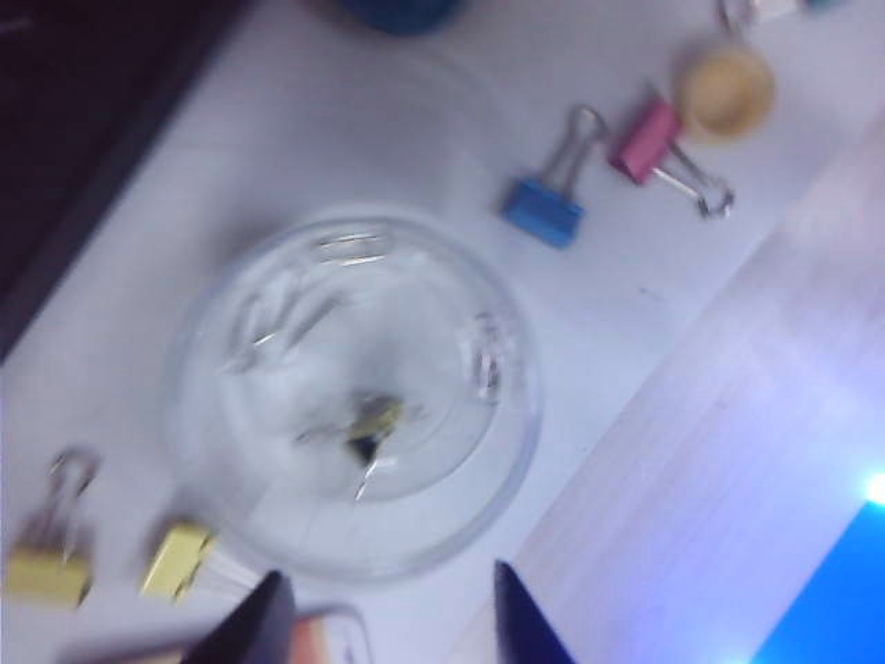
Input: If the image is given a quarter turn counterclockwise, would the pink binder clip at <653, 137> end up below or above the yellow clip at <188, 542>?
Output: above
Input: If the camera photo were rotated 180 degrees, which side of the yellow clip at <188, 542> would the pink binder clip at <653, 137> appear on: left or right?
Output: left
